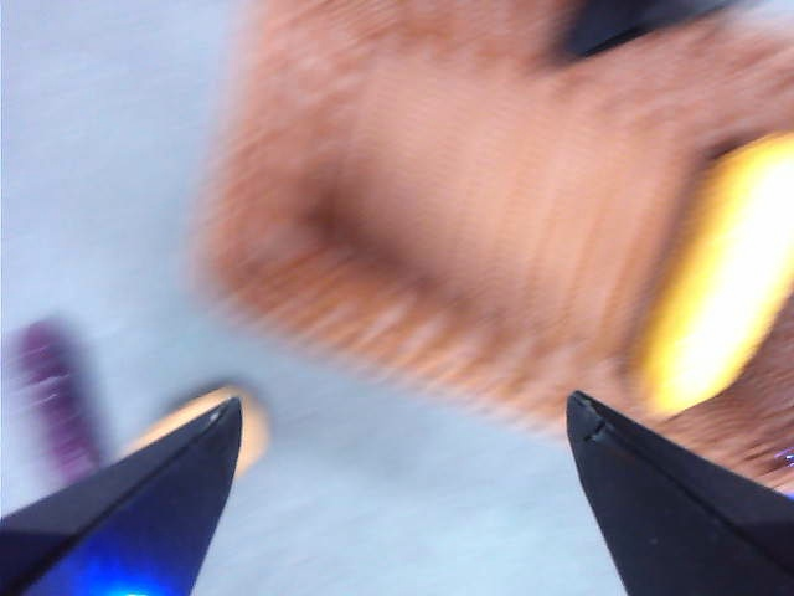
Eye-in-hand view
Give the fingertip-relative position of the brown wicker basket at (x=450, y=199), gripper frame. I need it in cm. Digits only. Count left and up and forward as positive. (-2.6, 1.1, 21.7)
